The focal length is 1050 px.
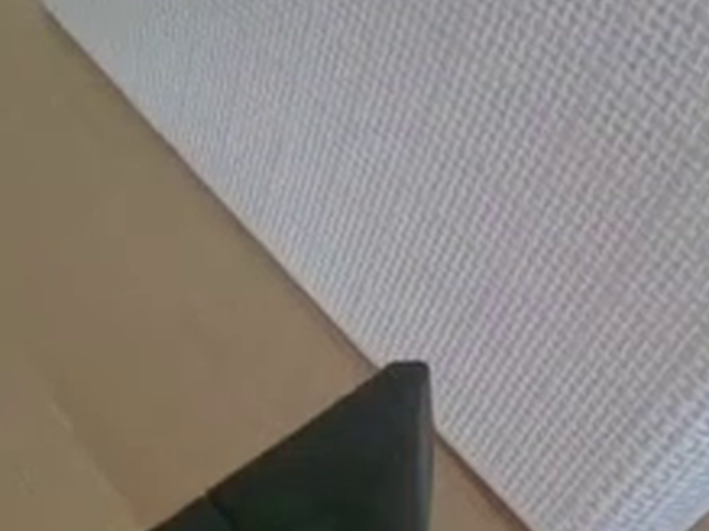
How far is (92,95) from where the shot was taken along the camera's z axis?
41.7 centimetres

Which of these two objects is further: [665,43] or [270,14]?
[270,14]

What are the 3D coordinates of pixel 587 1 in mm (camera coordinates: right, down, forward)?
(53, -60, 231)

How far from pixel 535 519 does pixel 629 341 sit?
0.08 meters

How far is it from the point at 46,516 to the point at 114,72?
0.19 m

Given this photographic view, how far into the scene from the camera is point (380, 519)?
0.272 ft

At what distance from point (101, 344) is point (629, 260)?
16.4 cm

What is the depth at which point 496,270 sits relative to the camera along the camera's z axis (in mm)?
288

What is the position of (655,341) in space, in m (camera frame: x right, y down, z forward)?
(0.075, 0.019, 0.252)

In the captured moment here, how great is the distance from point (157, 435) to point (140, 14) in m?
0.16

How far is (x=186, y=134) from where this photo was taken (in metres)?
0.39

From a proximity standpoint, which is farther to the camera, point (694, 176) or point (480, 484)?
point (480, 484)

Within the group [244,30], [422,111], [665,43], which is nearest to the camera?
[665,43]

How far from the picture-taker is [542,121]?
25.5cm

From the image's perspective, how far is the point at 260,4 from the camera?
1.074 feet

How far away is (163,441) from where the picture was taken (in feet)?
1.02

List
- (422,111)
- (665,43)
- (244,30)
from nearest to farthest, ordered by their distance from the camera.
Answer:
(665,43) < (422,111) < (244,30)

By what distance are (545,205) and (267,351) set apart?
11.9cm

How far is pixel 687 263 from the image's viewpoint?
0.771 ft

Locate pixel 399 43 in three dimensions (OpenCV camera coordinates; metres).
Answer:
(0.013, -0.060, 0.286)

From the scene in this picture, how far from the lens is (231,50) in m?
0.35

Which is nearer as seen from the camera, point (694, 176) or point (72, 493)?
point (694, 176)

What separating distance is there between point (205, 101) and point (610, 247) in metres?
0.17
